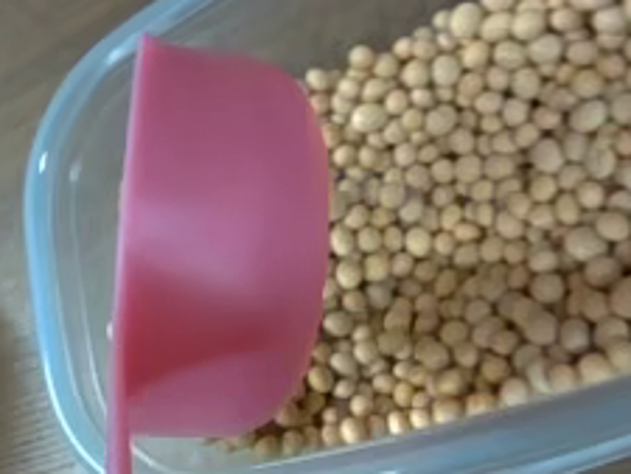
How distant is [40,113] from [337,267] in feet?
0.505

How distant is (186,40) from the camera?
21.3cm

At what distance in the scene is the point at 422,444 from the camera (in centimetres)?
16.8

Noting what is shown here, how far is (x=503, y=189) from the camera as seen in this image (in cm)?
21.1

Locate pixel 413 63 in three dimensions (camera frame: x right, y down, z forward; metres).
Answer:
(0.021, -0.040, 0.222)

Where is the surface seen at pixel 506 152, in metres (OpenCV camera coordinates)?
(0.040, -0.018, 0.212)

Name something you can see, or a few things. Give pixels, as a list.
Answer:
- pink plastic scoop (220,245)

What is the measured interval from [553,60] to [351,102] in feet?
0.152

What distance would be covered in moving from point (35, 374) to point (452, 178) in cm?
16.4

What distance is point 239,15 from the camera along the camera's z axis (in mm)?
208

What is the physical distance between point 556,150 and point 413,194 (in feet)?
0.105

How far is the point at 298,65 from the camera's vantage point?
0.226 meters

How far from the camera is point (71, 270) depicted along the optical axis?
0.708 ft

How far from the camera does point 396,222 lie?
22.0cm

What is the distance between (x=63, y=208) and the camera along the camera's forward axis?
21.9cm
